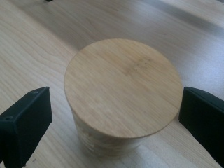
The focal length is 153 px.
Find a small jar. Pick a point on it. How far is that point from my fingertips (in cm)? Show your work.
Where the fingertips would meet: pixel (114, 92), depth: about 11.2 cm
Small jar: pixel (122, 86), depth: about 9.3 cm
Ahead = object depth - fingertip depth = 9.3 - 11.2 = -1.9 cm
Right of the fingertips: about 0.3 cm
Down from the fingertips: about -0.5 cm
Straight-line distance = sqrt(ahead^2 + right^2 + down^2) = sqrt((-1.9)^2 + 0.3^2 + (-0.5)^2) = 2.0 cm
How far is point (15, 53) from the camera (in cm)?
20.3
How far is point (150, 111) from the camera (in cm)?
8.4
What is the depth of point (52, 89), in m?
0.176
